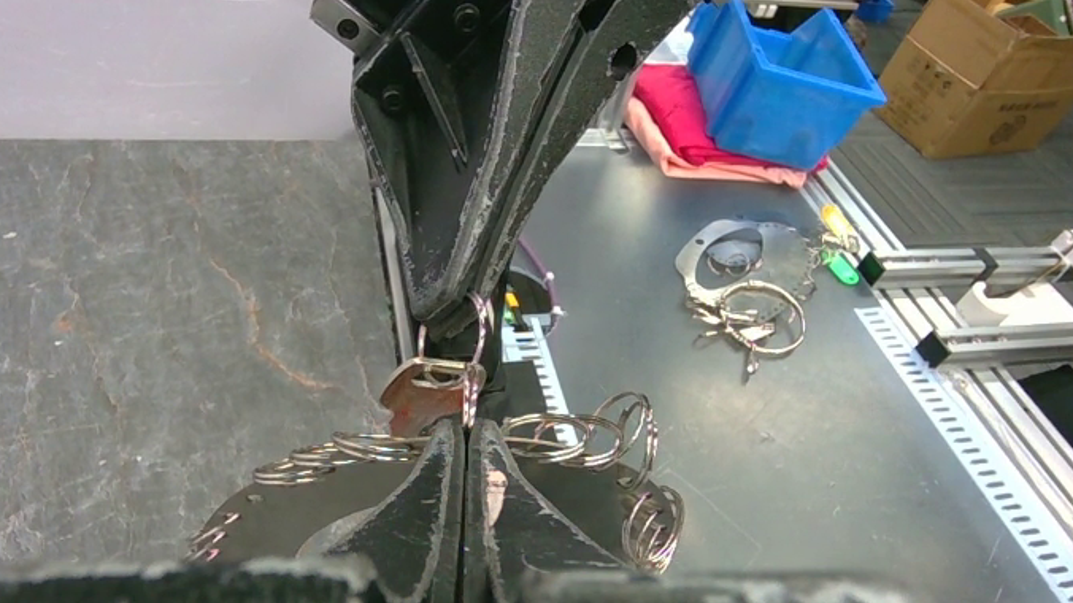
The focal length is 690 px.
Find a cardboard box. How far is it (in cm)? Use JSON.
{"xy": [986, 80], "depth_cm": 235.1}
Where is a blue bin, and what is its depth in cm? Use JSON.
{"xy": [789, 88], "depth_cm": 73.4}
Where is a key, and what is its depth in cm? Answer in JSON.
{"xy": [429, 386], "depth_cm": 15.7}
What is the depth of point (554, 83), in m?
0.161
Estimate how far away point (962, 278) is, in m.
0.735
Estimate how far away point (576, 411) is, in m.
0.565
